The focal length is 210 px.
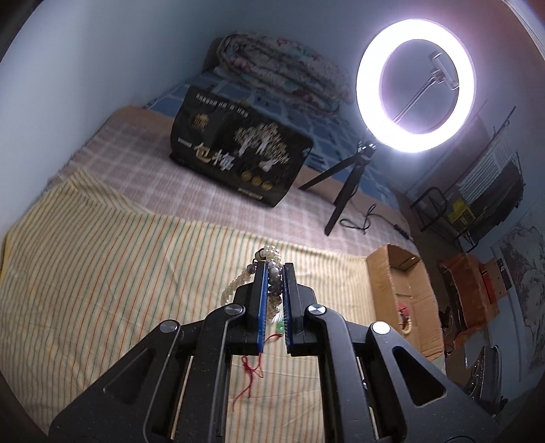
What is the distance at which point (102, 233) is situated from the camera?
0.701ft

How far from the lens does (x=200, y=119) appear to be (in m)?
0.314

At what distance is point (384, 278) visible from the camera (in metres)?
0.347

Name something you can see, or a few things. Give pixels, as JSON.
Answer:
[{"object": "ring light", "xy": [416, 85]}]

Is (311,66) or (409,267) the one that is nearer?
(409,267)

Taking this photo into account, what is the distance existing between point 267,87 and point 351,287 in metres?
0.973

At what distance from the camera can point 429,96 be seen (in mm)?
248

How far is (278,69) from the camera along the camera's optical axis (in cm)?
84.8

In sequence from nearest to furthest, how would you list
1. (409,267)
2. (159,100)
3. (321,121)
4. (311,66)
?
(409,267)
(159,100)
(311,66)
(321,121)

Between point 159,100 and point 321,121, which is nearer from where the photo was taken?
point 159,100

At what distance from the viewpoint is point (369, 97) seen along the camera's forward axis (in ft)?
0.875

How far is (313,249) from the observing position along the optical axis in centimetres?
37.2

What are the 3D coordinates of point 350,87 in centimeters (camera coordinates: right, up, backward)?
(40.3, 66.5, -89.6)

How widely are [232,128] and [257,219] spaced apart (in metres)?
0.162

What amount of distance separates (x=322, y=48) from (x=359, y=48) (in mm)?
280

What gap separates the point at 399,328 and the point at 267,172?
354 mm

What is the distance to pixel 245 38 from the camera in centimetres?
70.8

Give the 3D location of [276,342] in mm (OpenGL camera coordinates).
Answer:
(4, -169, -242)
